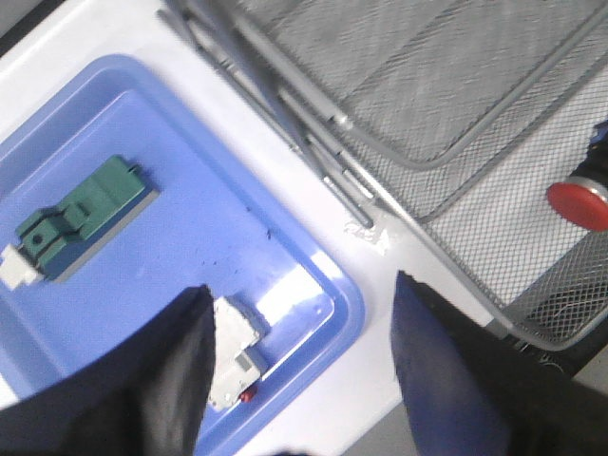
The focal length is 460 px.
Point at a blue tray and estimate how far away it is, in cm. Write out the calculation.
Pixel: (216, 230)
Endpoints: (18, 393), (250, 173)
Apparent size = sqrt((250 - 18)^2 + (393 - 173)^2) = 320 px
True size: about 25.7 cm
Depth = focal length * true size / apparent size = 460 * 25.7 / 320 = 36.9 cm
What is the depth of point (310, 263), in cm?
37.6
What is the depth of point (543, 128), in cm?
39.0
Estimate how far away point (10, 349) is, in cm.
39.0
